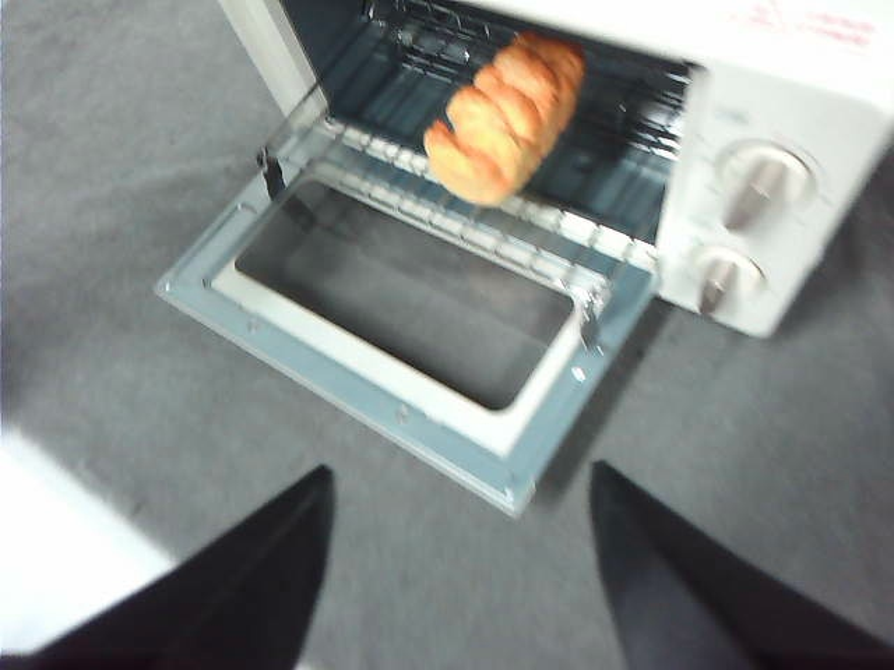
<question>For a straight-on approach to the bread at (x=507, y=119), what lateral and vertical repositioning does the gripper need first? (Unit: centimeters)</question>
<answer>right: 2.6 cm; up: 5.7 cm</answer>
